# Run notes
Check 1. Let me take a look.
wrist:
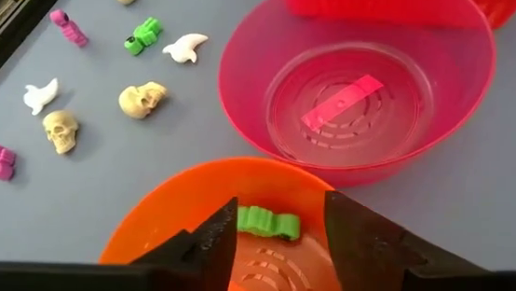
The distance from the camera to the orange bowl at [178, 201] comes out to 14 cm.
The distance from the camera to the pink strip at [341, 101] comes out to 18 cm.
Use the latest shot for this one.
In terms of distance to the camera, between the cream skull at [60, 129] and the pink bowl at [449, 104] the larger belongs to the cream skull.
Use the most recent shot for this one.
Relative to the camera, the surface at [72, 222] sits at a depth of 19 cm.
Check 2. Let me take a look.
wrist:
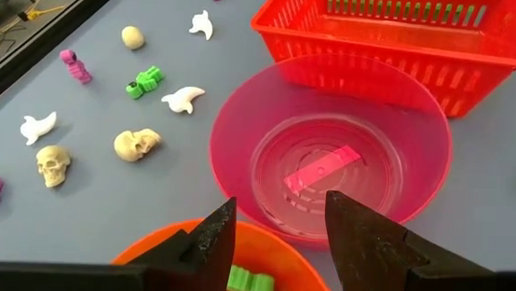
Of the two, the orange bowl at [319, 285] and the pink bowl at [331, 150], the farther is the pink bowl.
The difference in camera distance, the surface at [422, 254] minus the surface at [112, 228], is -14 cm.
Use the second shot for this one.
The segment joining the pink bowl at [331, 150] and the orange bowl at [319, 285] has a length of 10 cm.
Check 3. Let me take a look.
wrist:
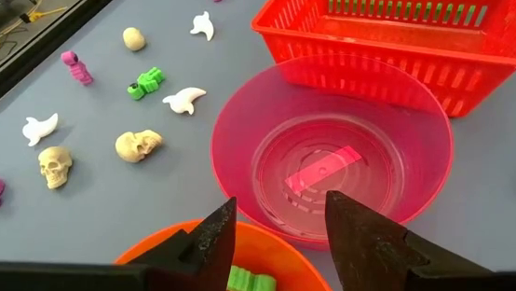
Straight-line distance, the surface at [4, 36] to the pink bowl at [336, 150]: 362 cm.
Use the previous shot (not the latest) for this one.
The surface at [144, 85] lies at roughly 27 cm from the camera.
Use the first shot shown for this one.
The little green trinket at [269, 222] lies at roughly 14 cm from the camera.
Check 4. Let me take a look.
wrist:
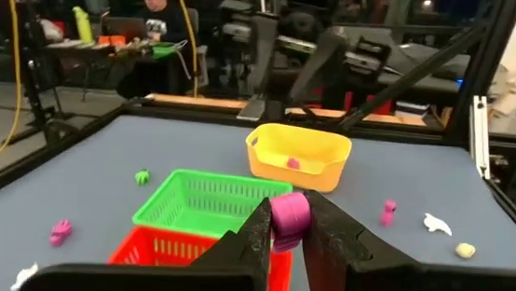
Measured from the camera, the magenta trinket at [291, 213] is 10 cm away.
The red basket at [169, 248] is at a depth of 29 cm.
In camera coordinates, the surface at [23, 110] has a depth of 304 cm.
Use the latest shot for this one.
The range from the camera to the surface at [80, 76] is 352 cm.
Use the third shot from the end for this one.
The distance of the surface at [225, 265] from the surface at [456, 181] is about 15 cm.
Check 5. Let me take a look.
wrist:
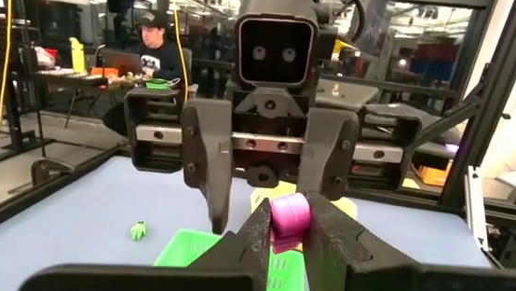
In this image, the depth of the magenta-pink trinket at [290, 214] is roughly 9 cm.
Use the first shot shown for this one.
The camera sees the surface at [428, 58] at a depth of 17 cm.
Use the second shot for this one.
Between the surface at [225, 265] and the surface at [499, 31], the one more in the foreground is the surface at [225, 265].
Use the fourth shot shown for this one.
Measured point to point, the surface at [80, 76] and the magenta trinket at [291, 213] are 412 cm apart.
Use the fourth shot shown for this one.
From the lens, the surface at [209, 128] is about 66 cm away.
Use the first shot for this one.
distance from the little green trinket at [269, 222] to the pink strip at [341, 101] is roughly 8 cm
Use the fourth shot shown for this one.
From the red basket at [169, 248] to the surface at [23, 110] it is 367 cm.
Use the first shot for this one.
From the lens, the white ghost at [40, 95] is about 25 cm away.
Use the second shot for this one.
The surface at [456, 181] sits 18 cm from the camera.
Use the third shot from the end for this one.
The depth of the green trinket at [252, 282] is 15 cm.
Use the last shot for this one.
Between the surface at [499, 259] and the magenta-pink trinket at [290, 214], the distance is 73 cm.
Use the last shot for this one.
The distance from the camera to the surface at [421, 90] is 337 cm.
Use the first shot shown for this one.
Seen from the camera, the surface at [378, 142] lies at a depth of 16 cm.
